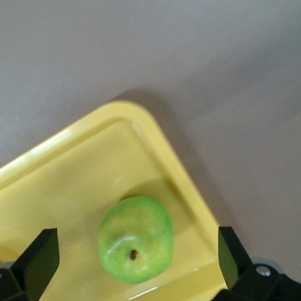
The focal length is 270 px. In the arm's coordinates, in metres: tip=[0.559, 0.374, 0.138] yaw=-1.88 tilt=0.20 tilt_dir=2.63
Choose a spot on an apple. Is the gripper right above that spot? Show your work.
Apple: at (135, 239)
Spot straight below the gripper: (150, 150)
Gap right in the image ≈ -0.011 m
Gap up in the image ≈ -0.064 m
Image right, in the arm's axes = (cos(yaw), sin(yaw)) = (cos(-1.88), sin(-1.88)) = (-0.304, -0.953)
Image up, in the arm's axes = (-sin(yaw), cos(yaw)) = (0.953, -0.304)
Move = gap right * image right + gap up * image up = -0.011 * (-0.304, -0.953) + (-0.064) * (0.953, -0.304) = (-0.058, 0.030) m
Goal = tip + move = (0.559, 0.374) + (-0.058, 0.030) = (0.501, 0.404) m
Distance to move = sqrt((-0.058)^2 + 0.030^2) = 0.065 m
Lined up (within 0.02 m)? 0.065 >= 0.02, so no
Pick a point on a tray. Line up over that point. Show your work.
Tray: at (36, 175)
Spot straight below the gripper: (150, 150)
Gap right in the image ≈ -0.128 m
Gap up in the image ≈ -0.029 m
Image right, in the arm's axes = (cos(yaw), sin(yaw)) = (cos(-1.88), sin(-1.88)) = (-0.304, -0.953)
Image up, in the arm's axes = (-sin(yaw), cos(yaw)) = (0.953, -0.304)
Move = gap right * image right + gap up * image up = -0.128 * (-0.304, -0.953) + (-0.029) * (0.953, -0.304) = (0.011, 0.131) m
Goal = tip + move = (0.559, 0.374) + (0.011, 0.131) = (0.570, 0.505) m
Distance to move = sqrt(0.011^2 + 0.131^2) = 0.131 m
Already lined up (within 0.02 m)? 0.131 >= 0.02, so no
